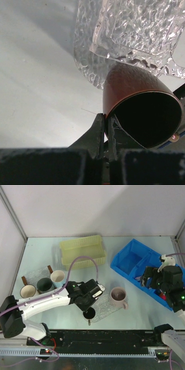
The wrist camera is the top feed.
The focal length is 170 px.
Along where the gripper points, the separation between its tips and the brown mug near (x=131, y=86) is 1.1 cm.
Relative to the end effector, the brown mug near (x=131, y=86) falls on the right.
